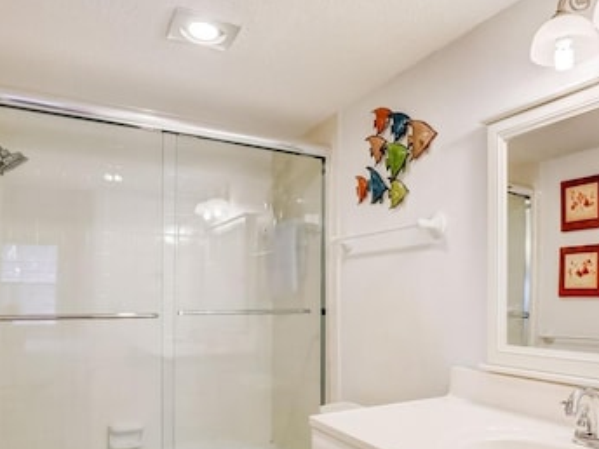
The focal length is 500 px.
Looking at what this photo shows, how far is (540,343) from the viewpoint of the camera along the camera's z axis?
1459mm

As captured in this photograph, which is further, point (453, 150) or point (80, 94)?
point (80, 94)

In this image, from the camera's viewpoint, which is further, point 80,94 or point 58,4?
point 80,94

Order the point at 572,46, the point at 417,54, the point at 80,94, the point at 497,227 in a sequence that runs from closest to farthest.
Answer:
1. the point at 572,46
2. the point at 497,227
3. the point at 417,54
4. the point at 80,94

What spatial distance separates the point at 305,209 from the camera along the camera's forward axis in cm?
288

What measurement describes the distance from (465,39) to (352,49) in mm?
443

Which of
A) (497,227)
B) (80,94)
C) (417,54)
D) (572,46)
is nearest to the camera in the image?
(572,46)

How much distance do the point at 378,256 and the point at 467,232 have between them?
0.56 meters

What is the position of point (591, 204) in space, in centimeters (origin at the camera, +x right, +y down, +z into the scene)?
(86, -6, 139)

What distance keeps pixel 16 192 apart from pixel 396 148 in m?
1.85

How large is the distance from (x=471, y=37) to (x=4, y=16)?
165 centimetres

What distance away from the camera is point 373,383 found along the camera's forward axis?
7.34 ft

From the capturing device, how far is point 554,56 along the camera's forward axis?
1.40 metres

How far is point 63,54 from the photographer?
2.26 meters

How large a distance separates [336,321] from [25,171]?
1.69 metres

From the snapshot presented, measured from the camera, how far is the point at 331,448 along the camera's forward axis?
1.38 m

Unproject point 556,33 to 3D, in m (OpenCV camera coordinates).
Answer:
(0.71, -0.52, 1.37)

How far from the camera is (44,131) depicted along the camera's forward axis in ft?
8.73

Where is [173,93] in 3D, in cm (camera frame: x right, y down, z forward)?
(-59, -62, 261)

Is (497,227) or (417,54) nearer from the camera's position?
(497,227)

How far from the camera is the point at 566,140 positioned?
1.47 m

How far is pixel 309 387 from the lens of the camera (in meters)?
2.72

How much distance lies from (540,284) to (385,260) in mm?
824
